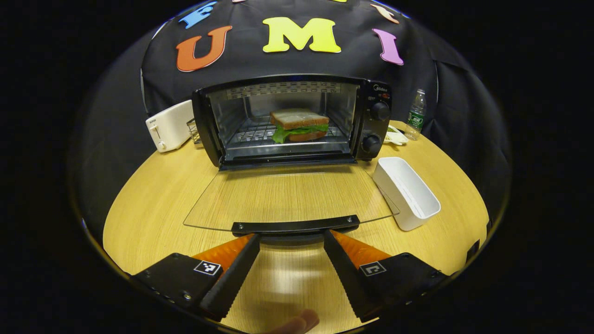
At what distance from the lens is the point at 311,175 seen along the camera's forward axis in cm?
26.4

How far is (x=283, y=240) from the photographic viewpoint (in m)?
0.143

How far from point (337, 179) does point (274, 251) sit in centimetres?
16.8

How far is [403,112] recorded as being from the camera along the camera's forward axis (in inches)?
21.83

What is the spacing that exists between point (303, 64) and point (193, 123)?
459mm

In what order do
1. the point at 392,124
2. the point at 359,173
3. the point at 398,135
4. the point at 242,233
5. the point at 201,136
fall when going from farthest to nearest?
the point at 392,124 > the point at 398,135 > the point at 359,173 > the point at 201,136 > the point at 242,233

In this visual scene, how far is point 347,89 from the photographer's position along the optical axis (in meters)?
0.201

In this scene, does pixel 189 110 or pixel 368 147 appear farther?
pixel 189 110

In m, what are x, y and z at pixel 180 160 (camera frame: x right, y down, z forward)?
(-0.329, -0.034, 0.331)

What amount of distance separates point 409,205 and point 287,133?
23.6cm

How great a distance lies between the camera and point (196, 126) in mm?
197

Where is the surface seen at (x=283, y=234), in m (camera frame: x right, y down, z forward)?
(-0.012, 0.077, 0.145)

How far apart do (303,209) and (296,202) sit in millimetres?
18

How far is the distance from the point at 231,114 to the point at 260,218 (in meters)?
0.250

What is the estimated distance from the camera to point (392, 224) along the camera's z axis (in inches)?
6.61

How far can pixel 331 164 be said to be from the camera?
27.2 centimetres

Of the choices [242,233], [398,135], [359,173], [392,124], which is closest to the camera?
[242,233]

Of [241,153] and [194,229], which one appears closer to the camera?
[194,229]

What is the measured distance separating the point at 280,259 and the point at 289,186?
0.133 meters

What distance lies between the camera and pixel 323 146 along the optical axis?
0.271 metres

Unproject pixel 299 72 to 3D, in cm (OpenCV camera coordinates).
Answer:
(1.5, -42.7, 44.9)

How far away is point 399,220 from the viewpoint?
161mm
